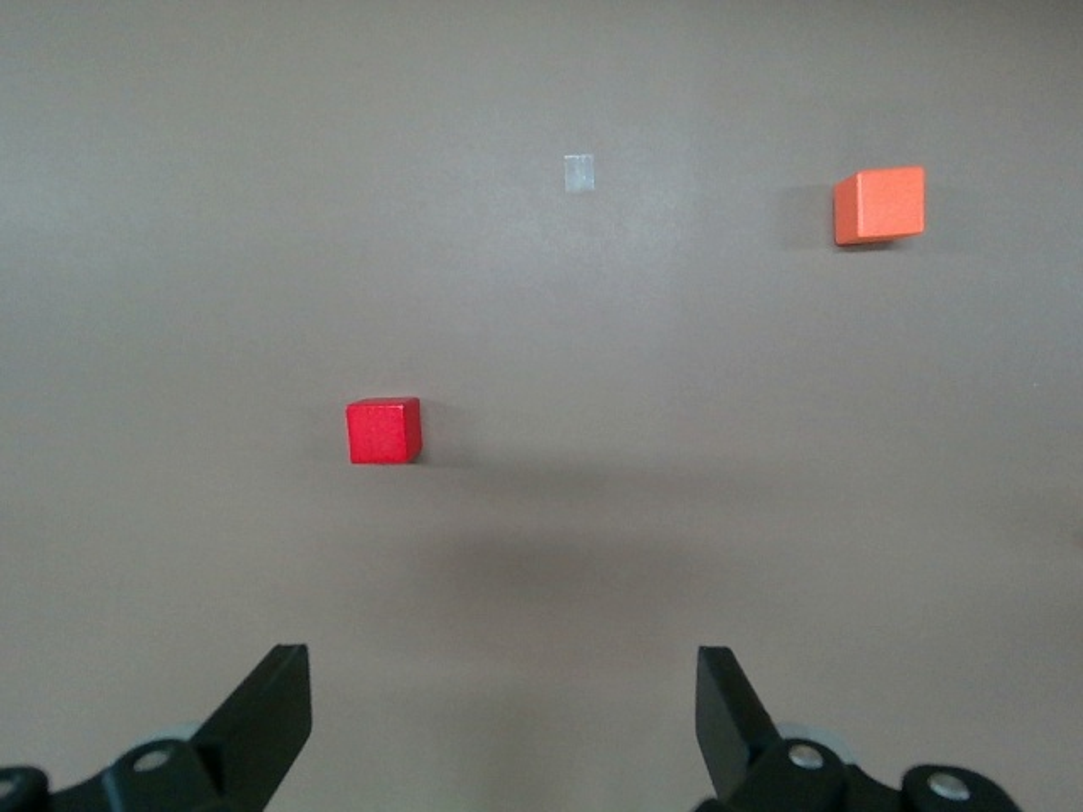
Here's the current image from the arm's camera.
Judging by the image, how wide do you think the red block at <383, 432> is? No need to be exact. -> 6cm
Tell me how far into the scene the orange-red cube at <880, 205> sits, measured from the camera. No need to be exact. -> 50cm
